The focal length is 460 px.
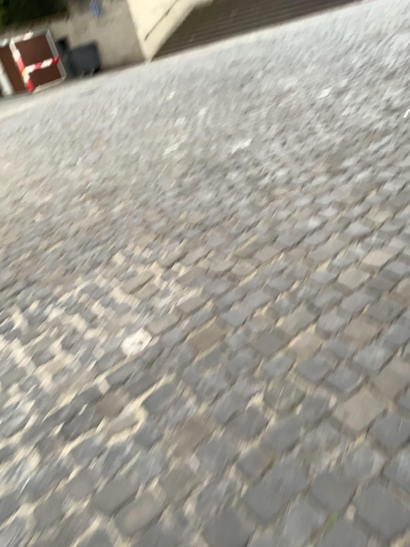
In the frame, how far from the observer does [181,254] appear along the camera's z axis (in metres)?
2.85

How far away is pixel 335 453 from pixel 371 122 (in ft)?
10.6

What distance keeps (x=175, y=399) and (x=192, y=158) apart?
3.06 m

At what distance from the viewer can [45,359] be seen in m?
2.39

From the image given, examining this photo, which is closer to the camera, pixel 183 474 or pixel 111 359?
pixel 183 474

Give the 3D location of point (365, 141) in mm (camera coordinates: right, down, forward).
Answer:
(1245, -1022, 3578)

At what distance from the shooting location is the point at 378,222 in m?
2.53

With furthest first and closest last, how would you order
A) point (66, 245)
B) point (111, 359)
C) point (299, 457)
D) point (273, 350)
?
point (66, 245), point (111, 359), point (273, 350), point (299, 457)

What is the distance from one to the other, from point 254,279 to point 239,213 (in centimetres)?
82

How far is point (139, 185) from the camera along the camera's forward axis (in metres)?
4.21

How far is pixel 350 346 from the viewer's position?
6.03ft

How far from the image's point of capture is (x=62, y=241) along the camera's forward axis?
360 centimetres

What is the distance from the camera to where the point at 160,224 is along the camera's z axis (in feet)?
10.9

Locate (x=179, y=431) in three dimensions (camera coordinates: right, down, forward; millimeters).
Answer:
(-99, 600, 1723)

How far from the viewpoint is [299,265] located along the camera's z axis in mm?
2396

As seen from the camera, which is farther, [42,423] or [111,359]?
[111,359]

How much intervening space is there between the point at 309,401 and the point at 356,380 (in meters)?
0.19

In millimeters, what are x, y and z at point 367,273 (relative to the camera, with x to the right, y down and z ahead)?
(770, 7, 2184)

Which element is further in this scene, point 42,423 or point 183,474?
point 42,423

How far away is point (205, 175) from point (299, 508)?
2982 millimetres

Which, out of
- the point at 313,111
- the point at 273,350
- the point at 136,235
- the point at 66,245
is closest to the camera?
the point at 273,350

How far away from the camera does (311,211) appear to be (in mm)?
2832

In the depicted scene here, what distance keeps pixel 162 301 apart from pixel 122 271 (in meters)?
0.54
